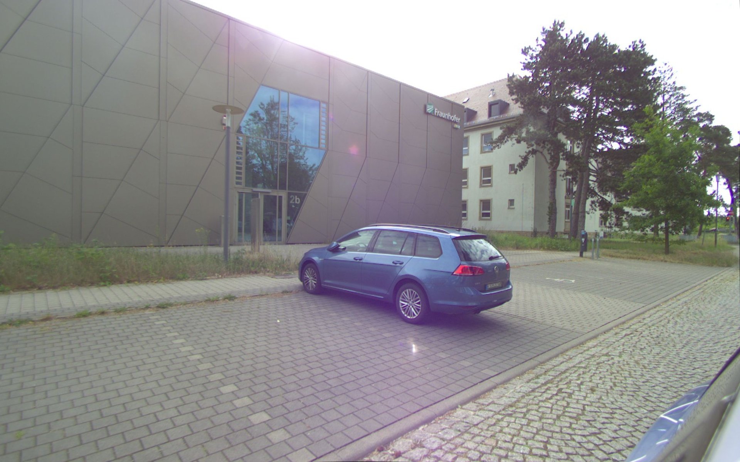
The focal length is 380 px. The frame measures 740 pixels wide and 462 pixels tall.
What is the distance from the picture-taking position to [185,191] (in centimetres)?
1594

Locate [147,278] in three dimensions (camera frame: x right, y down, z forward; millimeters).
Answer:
(-4739, 1100, 8342)

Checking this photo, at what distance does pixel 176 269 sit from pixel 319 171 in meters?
12.2

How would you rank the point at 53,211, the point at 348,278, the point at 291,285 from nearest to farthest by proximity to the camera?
the point at 348,278 < the point at 291,285 < the point at 53,211

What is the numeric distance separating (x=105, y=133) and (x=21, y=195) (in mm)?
3285

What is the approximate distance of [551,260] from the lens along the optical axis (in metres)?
16.2

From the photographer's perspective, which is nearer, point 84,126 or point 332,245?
point 332,245

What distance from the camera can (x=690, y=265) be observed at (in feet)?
54.1

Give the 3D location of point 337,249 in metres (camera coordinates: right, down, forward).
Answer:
(-0.53, 0.42, 7.32)

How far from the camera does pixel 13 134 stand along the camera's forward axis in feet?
40.8

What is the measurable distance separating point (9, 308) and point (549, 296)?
31.8 ft

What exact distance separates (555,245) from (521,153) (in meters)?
14.4

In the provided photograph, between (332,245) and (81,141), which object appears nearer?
(332,245)

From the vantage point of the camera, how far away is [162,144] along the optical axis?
50.2ft

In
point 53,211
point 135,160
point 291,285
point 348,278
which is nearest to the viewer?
point 348,278

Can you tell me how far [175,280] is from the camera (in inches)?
329

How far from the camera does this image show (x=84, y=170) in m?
13.7

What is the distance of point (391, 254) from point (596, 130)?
3191 cm

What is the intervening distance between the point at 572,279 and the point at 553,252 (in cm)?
1012

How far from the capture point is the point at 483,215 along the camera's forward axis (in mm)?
41118

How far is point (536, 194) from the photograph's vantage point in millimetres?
36631

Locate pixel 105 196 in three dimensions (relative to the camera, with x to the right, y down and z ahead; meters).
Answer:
(-9.60, -1.08, 14.12)

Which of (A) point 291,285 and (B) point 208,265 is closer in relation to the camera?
(A) point 291,285
